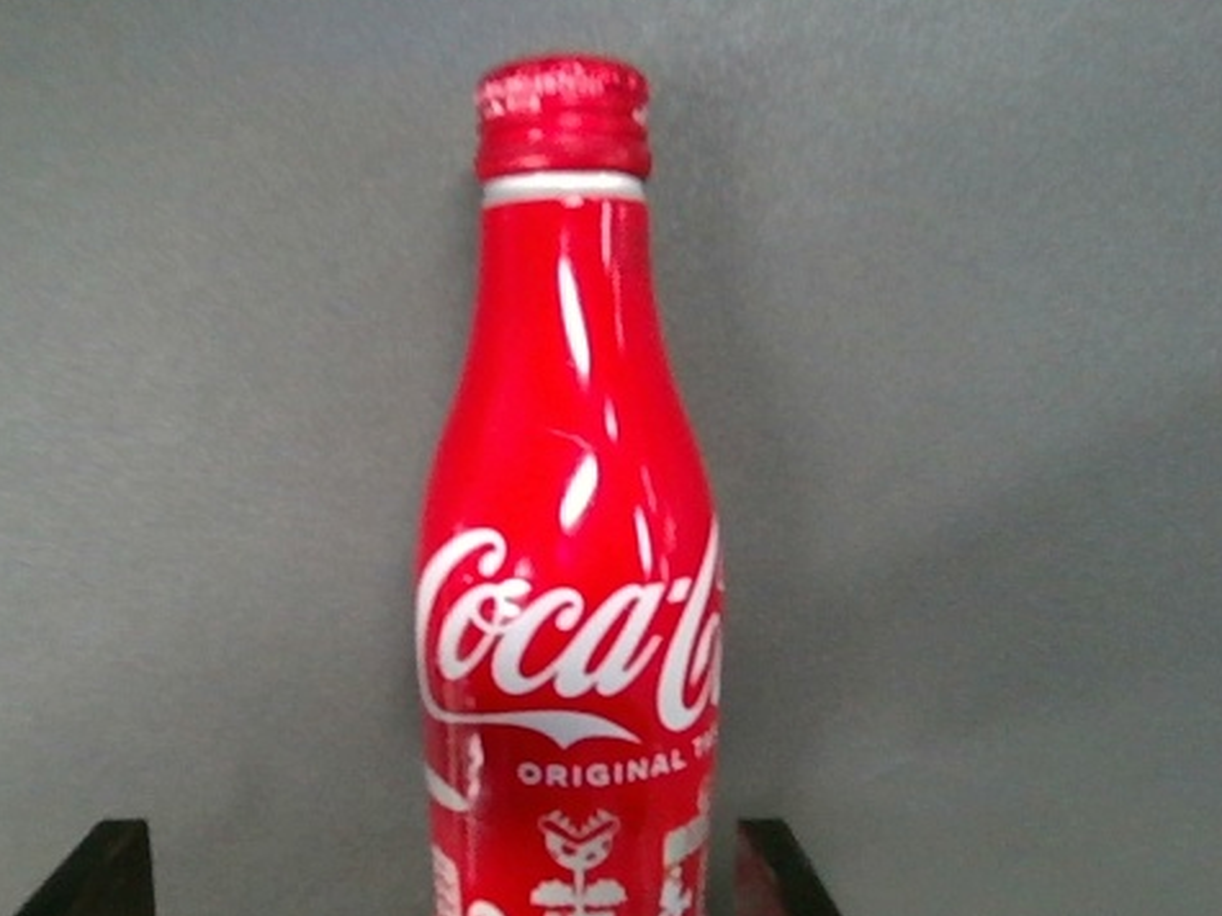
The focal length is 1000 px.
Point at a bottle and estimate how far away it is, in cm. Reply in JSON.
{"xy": [567, 559], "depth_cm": 14.0}
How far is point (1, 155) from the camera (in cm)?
19.2
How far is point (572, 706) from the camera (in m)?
0.141
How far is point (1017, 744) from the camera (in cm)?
19.0
